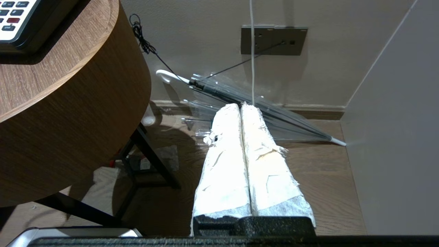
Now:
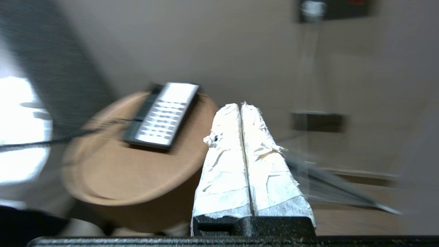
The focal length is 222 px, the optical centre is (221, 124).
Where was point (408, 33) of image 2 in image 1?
out of view
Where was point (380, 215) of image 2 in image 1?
[332, 149]
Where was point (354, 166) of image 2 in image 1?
[308, 100]
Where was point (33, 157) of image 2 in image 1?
out of view
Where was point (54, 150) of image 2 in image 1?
out of view
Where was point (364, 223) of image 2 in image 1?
[317, 159]
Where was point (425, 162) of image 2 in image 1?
[384, 83]
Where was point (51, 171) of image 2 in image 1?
out of view
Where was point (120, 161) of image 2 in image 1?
out of view
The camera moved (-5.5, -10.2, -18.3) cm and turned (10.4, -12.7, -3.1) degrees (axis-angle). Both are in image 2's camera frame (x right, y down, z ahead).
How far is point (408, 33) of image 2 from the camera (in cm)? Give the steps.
Same point in image 1: out of view, so can't triangulate
Estimated depth ~ 51.8 cm
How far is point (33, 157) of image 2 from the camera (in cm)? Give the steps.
Same point in image 1: out of view, so can't triangulate
Estimated depth ~ 64.9 cm
